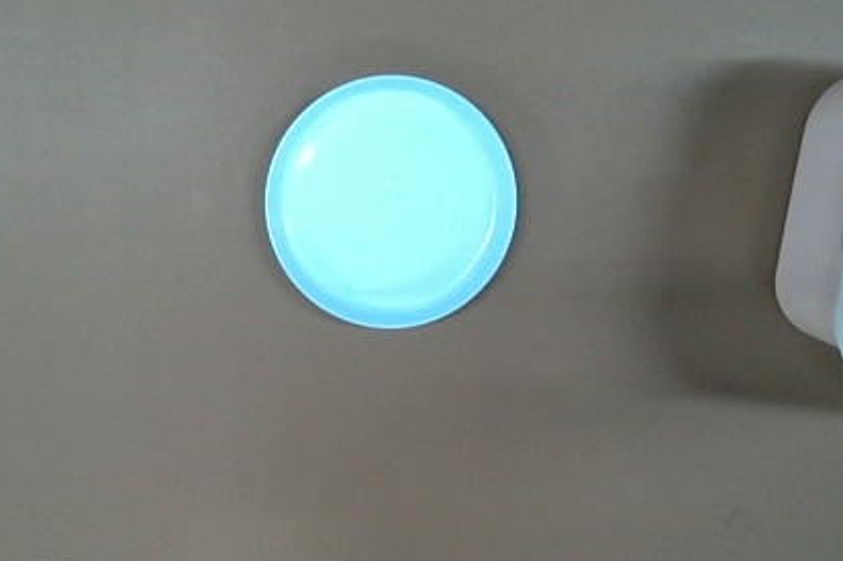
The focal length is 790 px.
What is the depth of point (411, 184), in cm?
59.2
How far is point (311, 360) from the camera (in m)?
0.623
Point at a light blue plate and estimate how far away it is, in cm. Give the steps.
Location: (388, 190)
Edge pixels: (390, 76), (390, 327)
Apparent span = 327 - 76 = 251 px
True span ≈ 18.5 cm
Distance from the camera = focal length · true span / apparent span = 790 · 18.5 / 251 = 58.2 cm
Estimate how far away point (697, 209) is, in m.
0.597
